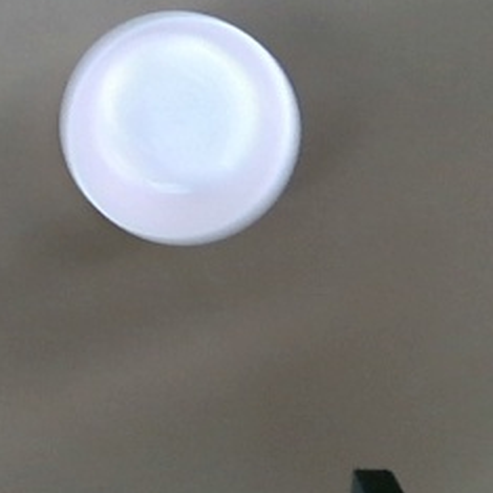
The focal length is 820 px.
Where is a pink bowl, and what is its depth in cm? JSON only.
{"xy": [181, 129], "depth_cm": 46.1}
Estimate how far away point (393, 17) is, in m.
0.454
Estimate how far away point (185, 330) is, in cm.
49.5
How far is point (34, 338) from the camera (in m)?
0.490
